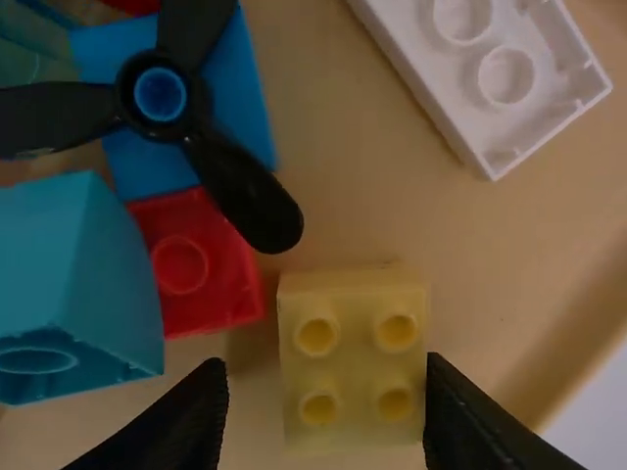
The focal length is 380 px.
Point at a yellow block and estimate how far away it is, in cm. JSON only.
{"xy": [355, 363], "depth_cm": 8.3}
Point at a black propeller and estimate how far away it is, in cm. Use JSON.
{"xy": [236, 180], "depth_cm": 7.0}
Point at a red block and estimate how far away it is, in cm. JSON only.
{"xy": [187, 284], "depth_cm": 8.7}
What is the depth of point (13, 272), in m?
0.061
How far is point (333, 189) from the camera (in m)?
0.096
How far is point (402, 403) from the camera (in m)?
0.085
